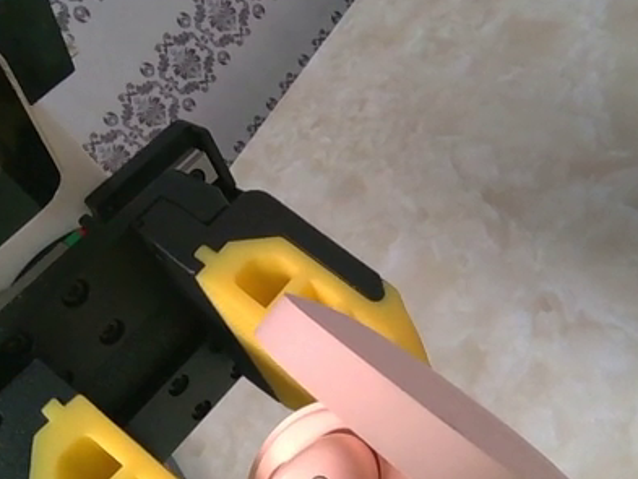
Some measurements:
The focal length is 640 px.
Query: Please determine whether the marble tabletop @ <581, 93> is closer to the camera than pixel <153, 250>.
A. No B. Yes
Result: A
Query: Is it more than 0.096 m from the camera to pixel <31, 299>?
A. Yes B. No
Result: A
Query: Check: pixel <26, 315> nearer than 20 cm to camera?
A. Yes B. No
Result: A
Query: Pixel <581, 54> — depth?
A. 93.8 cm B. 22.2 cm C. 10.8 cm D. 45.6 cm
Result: D
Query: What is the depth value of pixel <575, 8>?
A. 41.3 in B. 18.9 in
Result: B
